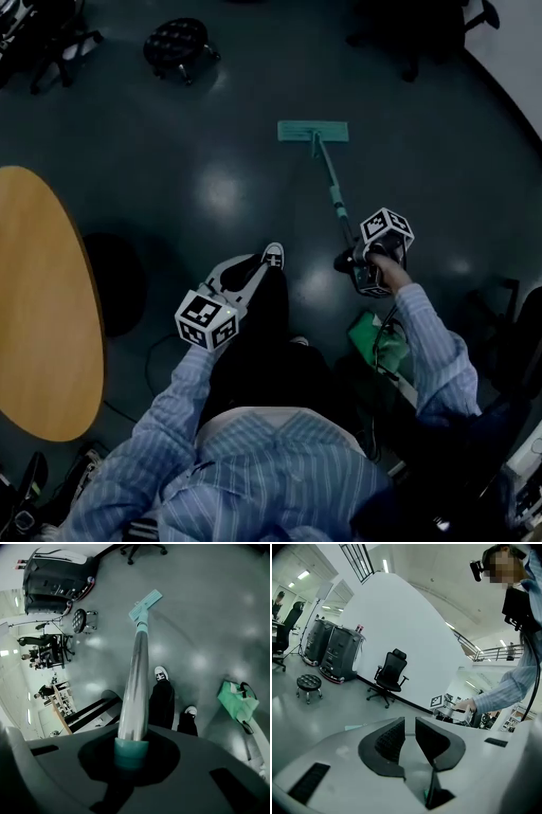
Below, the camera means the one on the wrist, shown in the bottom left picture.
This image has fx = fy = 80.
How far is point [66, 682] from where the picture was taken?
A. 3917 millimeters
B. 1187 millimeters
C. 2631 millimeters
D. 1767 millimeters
C. 2631 millimeters
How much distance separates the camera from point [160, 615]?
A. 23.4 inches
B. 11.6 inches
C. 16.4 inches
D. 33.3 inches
A. 23.4 inches
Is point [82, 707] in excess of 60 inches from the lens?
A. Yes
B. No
A. Yes
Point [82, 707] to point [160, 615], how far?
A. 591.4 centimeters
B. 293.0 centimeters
B. 293.0 centimeters
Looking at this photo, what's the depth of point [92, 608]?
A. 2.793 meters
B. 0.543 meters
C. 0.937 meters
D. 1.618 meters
C. 0.937 meters
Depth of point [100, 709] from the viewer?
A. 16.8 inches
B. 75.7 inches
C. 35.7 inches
C. 35.7 inches
